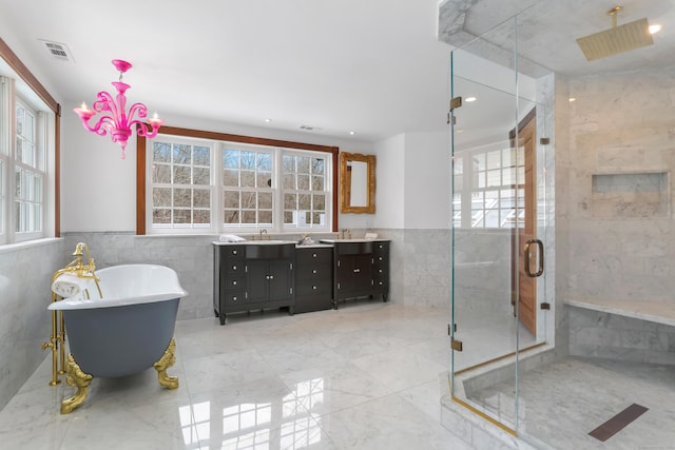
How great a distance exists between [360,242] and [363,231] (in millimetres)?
719

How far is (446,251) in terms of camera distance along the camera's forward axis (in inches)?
198

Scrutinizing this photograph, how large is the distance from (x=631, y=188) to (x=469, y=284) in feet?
5.17

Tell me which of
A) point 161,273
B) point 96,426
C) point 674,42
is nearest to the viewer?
point 96,426

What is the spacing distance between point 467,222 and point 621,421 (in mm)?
1521

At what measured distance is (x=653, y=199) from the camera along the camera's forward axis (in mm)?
2738

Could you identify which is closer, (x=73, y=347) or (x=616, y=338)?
(x=73, y=347)

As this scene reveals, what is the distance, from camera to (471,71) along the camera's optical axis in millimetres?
2553

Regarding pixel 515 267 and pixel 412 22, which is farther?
pixel 515 267

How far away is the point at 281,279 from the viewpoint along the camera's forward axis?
14.6 feet

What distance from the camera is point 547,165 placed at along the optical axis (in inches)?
114

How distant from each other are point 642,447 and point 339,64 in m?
3.17

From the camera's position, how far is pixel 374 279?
520 cm

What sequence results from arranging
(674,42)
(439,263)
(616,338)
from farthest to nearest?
(439,263), (616,338), (674,42)

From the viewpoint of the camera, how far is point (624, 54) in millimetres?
2600

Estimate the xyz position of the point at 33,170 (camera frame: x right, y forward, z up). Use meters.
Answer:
(-2.78, 3.15, 0.50)

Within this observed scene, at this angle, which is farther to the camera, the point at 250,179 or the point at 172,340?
the point at 250,179

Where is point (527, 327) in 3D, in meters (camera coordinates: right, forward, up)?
(1.51, 2.74, -0.81)

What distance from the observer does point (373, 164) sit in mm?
5727

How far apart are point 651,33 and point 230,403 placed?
3.79 m

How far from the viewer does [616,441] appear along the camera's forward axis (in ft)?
5.86

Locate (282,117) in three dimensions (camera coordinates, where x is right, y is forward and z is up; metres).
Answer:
(-0.70, 4.38, 1.37)

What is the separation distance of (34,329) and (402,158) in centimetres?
460
